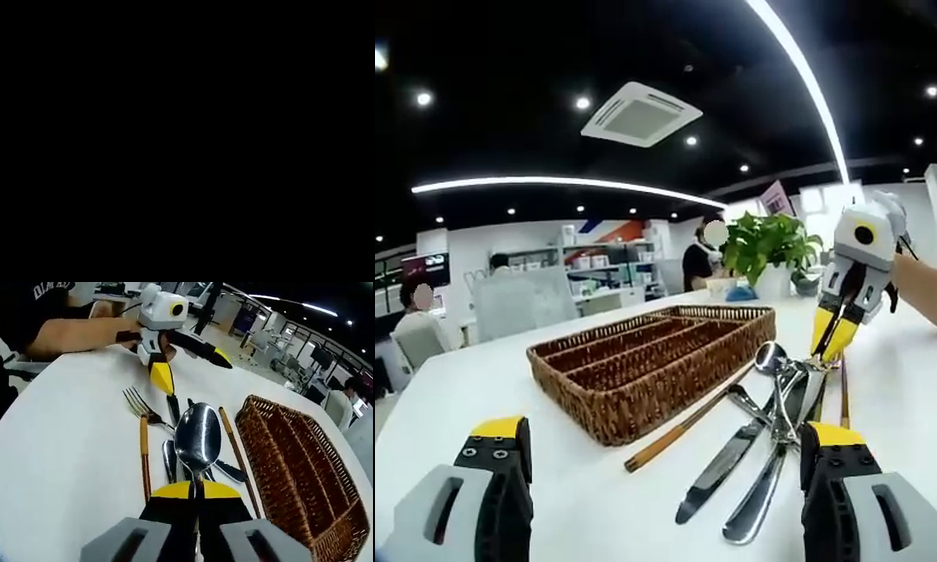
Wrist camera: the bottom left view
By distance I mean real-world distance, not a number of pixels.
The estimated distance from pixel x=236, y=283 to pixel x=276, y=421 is 5.3 m.
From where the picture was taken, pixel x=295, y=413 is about 0.3 m away.
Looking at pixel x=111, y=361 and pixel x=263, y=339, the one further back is pixel x=263, y=339.
